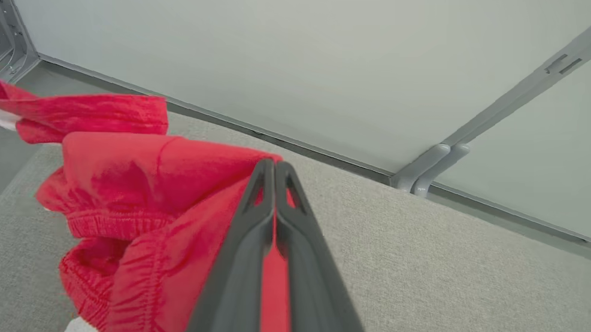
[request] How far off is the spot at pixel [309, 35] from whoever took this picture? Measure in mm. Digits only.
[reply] 448
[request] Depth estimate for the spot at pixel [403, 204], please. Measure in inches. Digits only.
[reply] 14.2
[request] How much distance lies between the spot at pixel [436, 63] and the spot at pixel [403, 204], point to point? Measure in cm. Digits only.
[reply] 25.6
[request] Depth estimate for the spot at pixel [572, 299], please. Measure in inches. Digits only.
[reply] 14.9
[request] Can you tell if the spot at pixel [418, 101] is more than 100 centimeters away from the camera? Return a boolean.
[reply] False
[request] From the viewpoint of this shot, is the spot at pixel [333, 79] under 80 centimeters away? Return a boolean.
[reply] True
